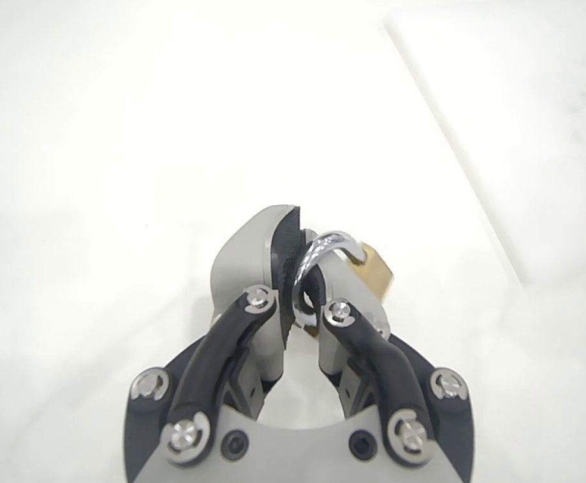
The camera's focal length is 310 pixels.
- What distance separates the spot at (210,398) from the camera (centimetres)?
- 6.9 cm from the camera.
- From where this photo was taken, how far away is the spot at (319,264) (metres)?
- Maybe 0.108 m.
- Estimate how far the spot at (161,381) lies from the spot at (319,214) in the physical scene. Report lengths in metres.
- It's about 0.117 m.
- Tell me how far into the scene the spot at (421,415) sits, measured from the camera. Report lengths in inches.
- Its depth is about 2.5 in.
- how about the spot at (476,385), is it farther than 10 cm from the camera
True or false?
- True.
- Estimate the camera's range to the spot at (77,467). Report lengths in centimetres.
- That's 13.9 cm.
